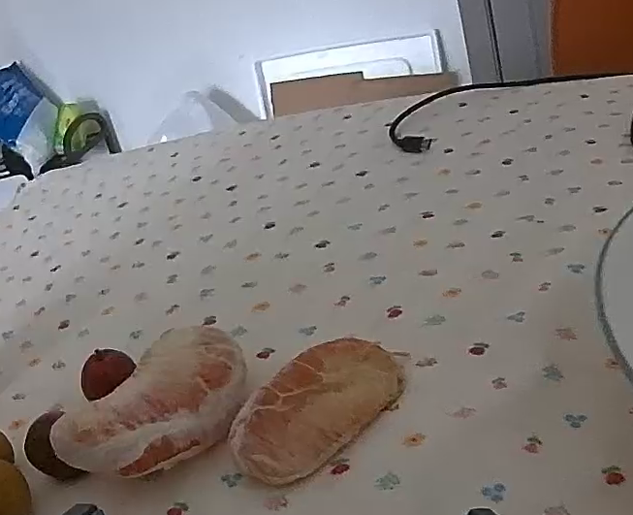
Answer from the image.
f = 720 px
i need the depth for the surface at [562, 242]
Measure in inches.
Roughly 13 in from the viewpoint.

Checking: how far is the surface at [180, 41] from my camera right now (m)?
The camera is 1.83 m from the surface at [180, 41].

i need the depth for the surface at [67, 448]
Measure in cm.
Looks like 23 cm.

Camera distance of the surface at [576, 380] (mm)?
Around 241 mm.

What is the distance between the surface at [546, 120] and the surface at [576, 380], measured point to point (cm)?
Roughly 26 cm in a straight line.

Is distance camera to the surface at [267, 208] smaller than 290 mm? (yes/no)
no

